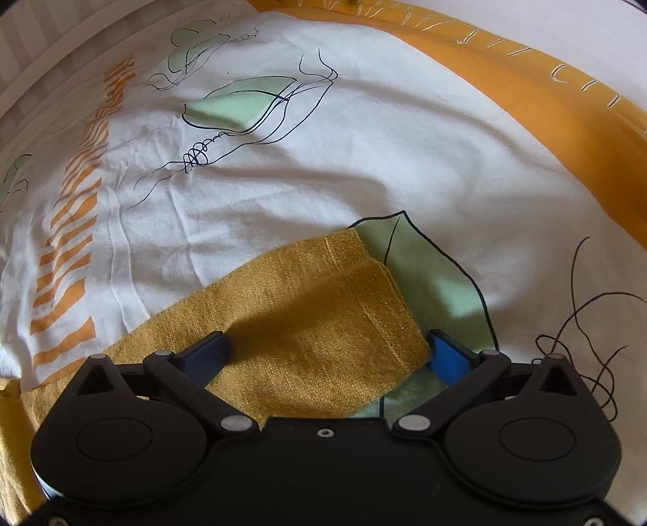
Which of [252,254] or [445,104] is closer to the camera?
[252,254]

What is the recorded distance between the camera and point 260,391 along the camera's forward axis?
0.392 feet

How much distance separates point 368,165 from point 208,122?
6.61 inches

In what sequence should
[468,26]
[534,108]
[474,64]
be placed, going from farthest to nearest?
[468,26] → [474,64] → [534,108]

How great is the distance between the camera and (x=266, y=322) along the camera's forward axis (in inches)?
5.24

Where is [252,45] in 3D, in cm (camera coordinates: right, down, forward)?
(-10.1, -29.5, 31.8)

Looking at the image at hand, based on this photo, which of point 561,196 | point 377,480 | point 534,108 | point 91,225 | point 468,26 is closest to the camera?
point 377,480

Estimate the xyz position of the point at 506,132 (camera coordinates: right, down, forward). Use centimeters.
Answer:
(12.2, -9.1, 16.7)

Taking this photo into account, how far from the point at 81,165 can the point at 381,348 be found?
1.413ft

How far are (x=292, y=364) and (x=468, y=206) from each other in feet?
0.396

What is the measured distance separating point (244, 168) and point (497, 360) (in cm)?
18.9

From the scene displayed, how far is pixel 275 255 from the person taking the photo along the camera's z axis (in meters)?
0.150

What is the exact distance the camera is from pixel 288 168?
19.0 centimetres

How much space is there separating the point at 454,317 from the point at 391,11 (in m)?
0.432

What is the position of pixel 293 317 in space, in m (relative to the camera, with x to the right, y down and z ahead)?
(-0.015, 0.023, 0.133)

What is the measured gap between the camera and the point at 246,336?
5.18 inches

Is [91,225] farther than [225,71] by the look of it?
No

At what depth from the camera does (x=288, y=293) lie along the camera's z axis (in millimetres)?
139

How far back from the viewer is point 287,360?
0.124m

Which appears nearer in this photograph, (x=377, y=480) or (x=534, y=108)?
(x=377, y=480)

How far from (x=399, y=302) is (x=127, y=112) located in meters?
0.440

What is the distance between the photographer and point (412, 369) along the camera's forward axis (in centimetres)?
11.8

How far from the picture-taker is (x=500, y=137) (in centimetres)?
16.5
